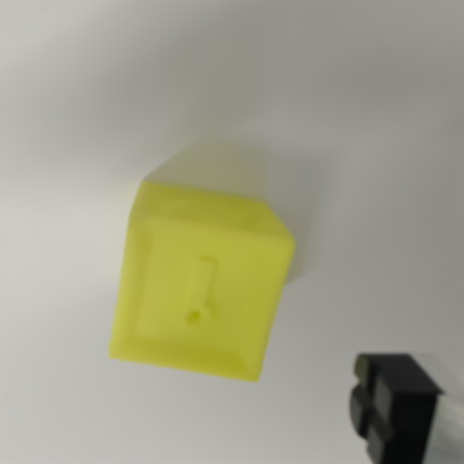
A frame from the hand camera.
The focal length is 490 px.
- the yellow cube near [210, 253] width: 0.053 meters
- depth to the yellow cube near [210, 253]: 0.158 meters
